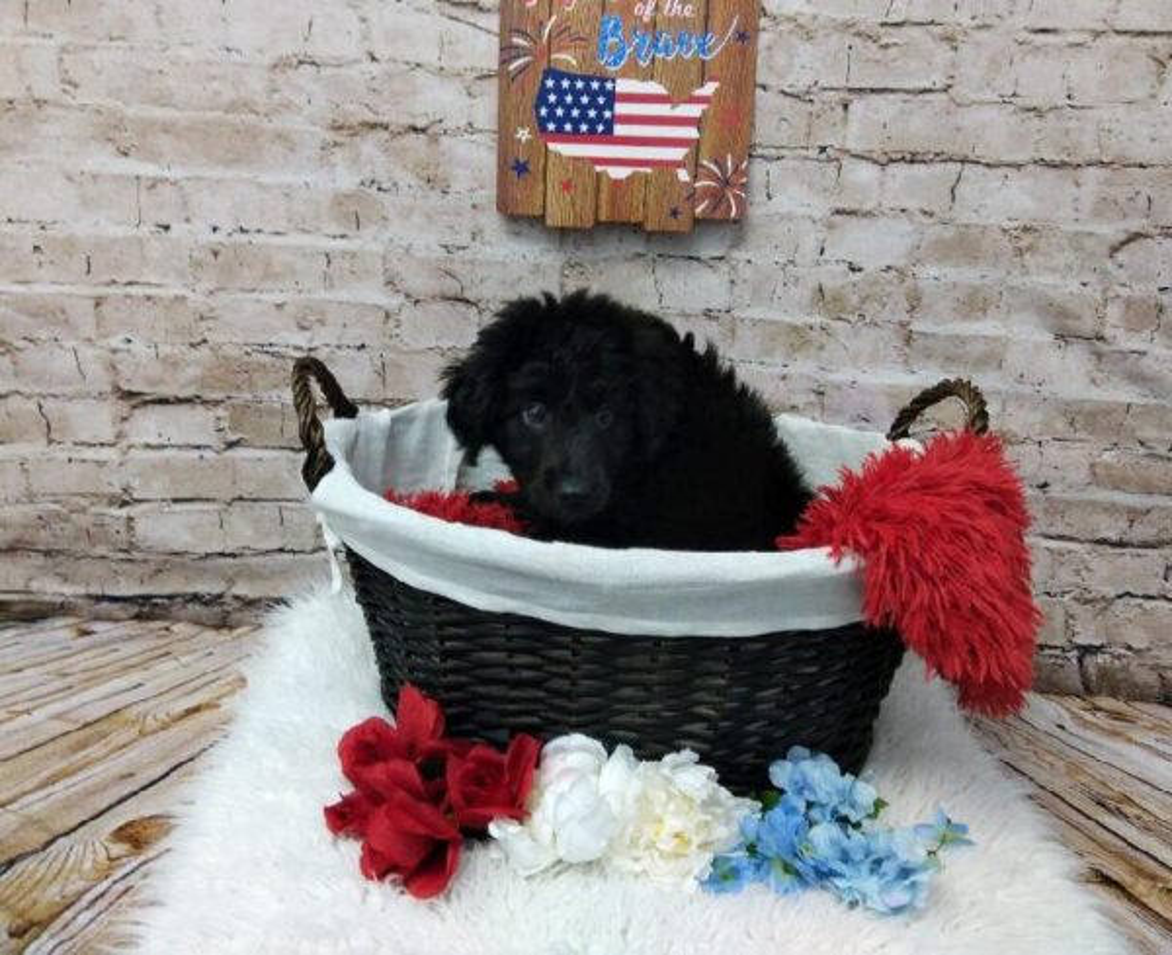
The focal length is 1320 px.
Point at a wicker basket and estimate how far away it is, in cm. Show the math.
Pixel: (627, 668)
Edges: (358, 598), (879, 704)
Size in the image = sqrt((879 - 358)**2 + (704 - 598)**2) = 532 px
Actual size ~ 38.1 cm
Depth = focal length * actual size / size in the image = 1320 * 38.1 / 532 = 94.5 cm
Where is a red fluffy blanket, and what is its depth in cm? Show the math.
Pixel: (940, 559)
Edges: (879, 456), (1022, 702)
Size in the image = sqrt((1022 - 879)**2 + (702 - 456)**2) = 285 px
Actual size ~ 19.6 cm
Depth = focal length * actual size / size in the image = 1320 * 19.6 / 285 = 90.8 cm
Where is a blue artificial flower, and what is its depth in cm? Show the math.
Pixel: (833, 840)
Edges: (741, 827), (969, 844)
Size in the image = sqrt((969 - 741)**2 + (844 - 827)**2) = 229 px
Actual size ~ 15.6 cm
Depth = focal length * actual size / size in the image = 1320 * 15.6 / 229 = 89.9 cm
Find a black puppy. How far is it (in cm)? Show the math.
Pixel: (624, 428)
Edges: (463, 358), (795, 518)
Size in the image = sqrt((795 - 463)**2 + (518 - 358)**2) = 369 px
Actual size ~ 30.9 cm
Depth = focal length * actual size / size in the image = 1320 * 30.9 / 369 = 110.5 cm
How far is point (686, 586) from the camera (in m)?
0.870
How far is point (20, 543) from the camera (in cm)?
151.2
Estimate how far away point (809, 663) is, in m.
0.935
